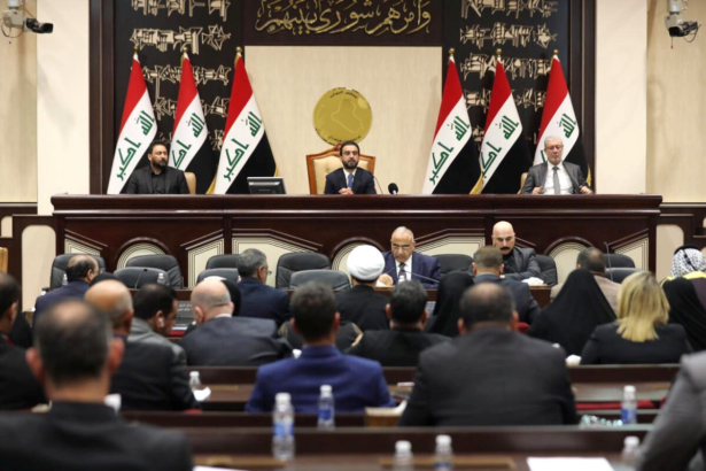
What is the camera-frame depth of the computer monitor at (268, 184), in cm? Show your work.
Edges: (247, 185), (284, 185)
True size across the view: about 33.6 cm
Size in the image = 284 - 247 = 37 px
Focal length: about 930 px
Depth = focal length * true size / size in the image = 930 * 33.6 / 37 = 844.5 cm
